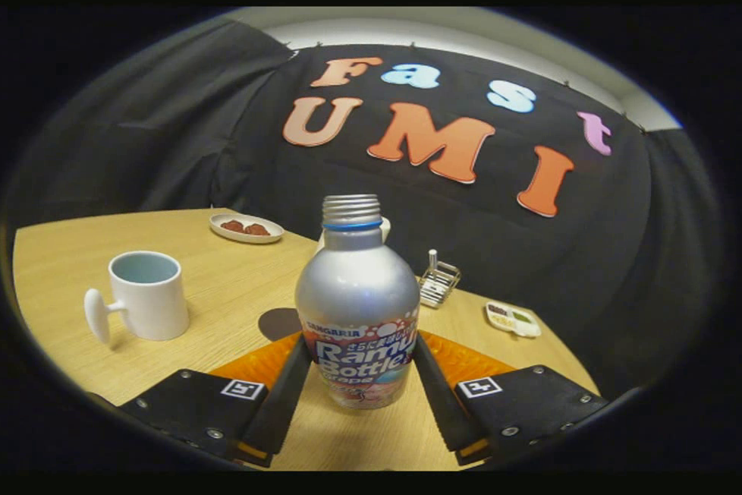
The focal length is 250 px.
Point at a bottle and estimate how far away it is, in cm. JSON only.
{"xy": [357, 299], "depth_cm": 10.1}
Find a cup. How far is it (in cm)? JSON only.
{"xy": [146, 294], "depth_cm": 14.1}
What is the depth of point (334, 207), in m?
0.106
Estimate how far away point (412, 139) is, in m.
0.695
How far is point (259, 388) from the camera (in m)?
0.074
